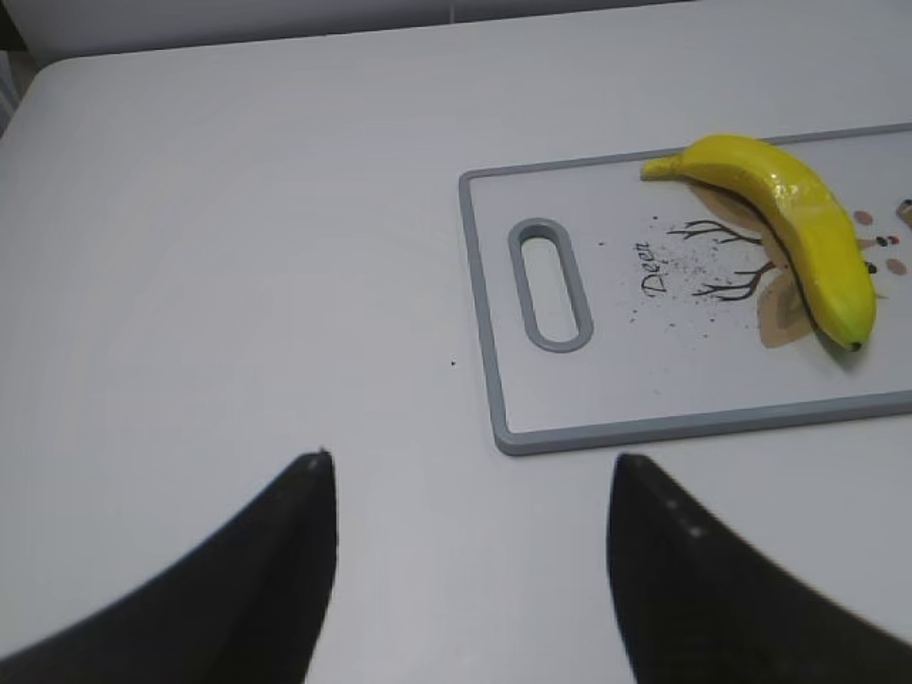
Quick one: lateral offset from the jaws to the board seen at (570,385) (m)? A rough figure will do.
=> right 0.06 meters
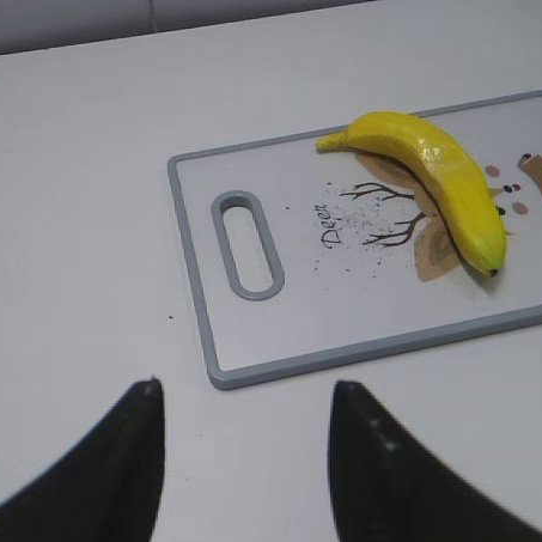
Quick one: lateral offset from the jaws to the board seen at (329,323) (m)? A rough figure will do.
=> right 0.06 meters
